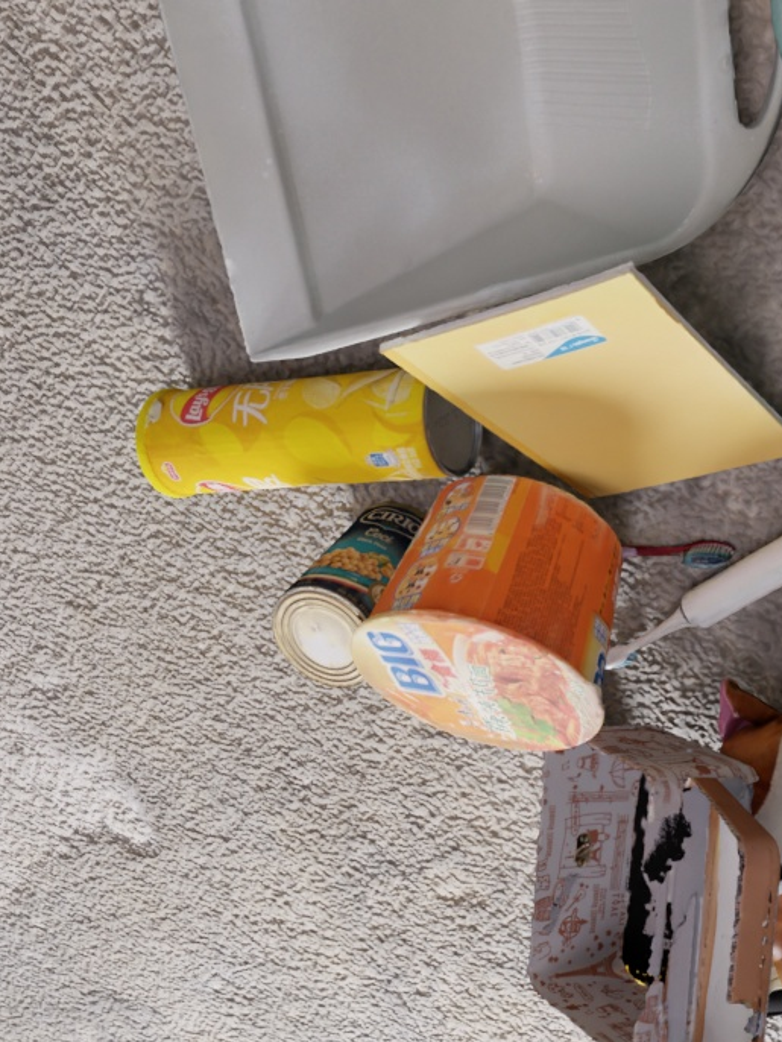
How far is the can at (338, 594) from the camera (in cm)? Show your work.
Edge pixels: (389, 503), (320, 684)
Physical size across the line of sight ≈ 12.3 cm
Size in pixels = √((389 - 320)² + (684 - 503)²) = 194 px
Focal length ≈ 1390 px
Distance = focal length × physical size / size in pixels = 1390 × 12.3 / 194 = 88.1 cm
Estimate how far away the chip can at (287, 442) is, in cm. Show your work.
Edge pixels: (136, 451), (480, 425)
Physical size across the line of sight ≈ 21.4 cm
Size in pixels = √((480 - 136)² + (451 - 425)²) = 345 px
Distance = focal length × physical size / size in pixels = 1390 × 21.4 / 345 = 86.2 cm
